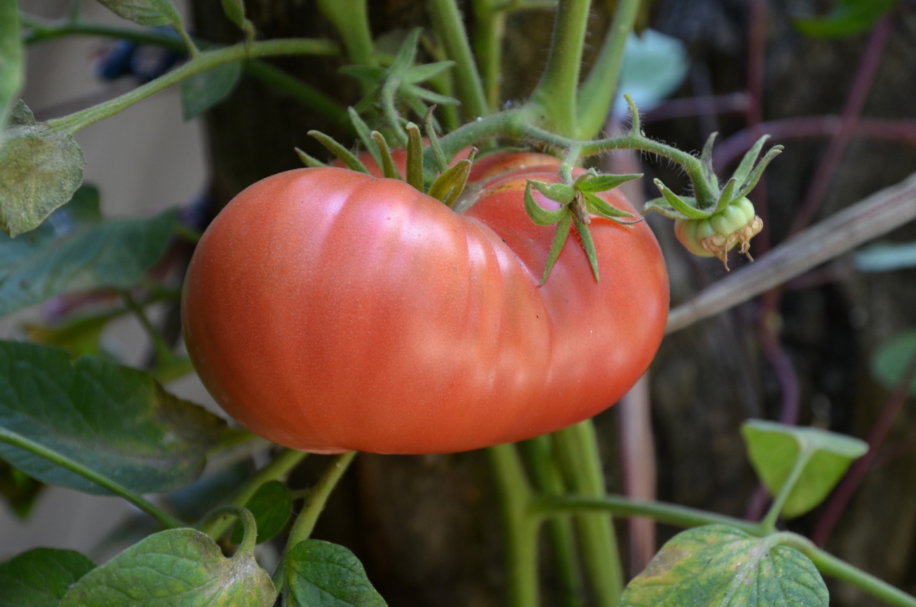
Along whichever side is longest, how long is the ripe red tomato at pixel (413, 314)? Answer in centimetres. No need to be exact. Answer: 10
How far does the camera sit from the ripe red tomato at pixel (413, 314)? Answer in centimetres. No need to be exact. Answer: 21
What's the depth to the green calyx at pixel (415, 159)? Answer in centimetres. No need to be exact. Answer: 22
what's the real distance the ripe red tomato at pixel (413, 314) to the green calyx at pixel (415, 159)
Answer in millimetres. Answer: 39
